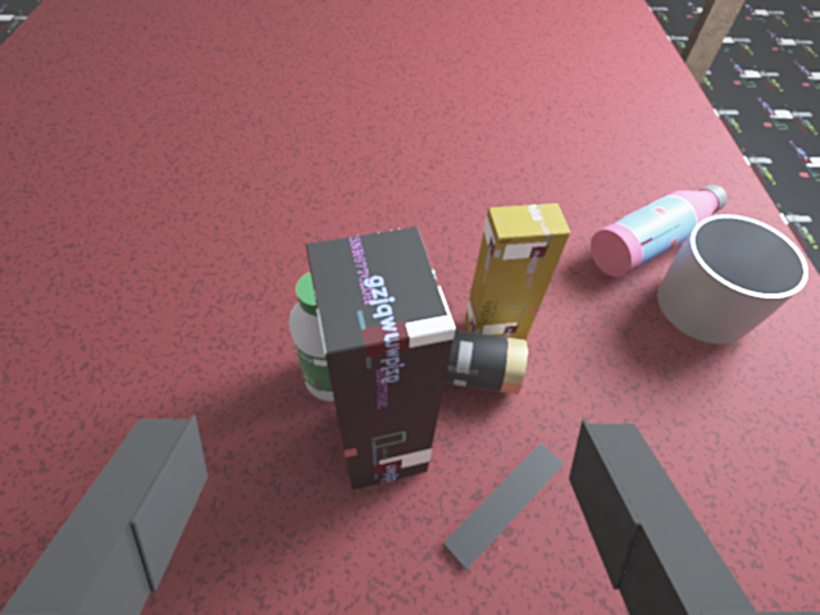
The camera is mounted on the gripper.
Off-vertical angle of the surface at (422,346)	0°
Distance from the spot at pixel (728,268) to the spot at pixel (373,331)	17.2 inches
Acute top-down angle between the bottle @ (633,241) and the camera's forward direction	55°
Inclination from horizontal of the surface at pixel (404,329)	1°
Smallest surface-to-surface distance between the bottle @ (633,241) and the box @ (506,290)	4.4 inches
